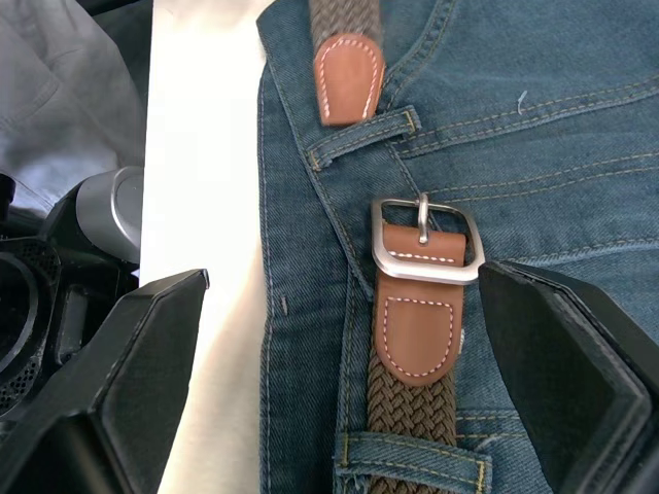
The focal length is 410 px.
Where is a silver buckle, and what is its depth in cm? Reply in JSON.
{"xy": [436, 273], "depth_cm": 13.2}
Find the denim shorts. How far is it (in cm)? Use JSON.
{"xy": [518, 113], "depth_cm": 16.9}
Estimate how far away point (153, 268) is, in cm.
17.7
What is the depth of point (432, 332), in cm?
13.2
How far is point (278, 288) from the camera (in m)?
0.16
